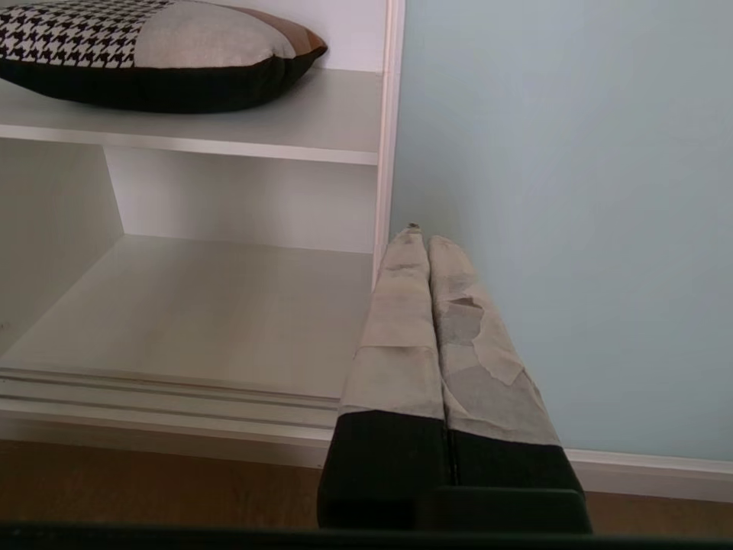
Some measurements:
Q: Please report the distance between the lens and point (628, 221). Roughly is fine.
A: 52 centimeters.
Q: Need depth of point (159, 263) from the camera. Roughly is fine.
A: 109 centimeters.
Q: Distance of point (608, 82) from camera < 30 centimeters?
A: Nope.
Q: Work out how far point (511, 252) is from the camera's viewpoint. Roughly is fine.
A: 56 centimeters.
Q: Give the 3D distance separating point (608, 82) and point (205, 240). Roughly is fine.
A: 95 centimeters.
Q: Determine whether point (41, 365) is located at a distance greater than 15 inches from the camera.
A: Yep.
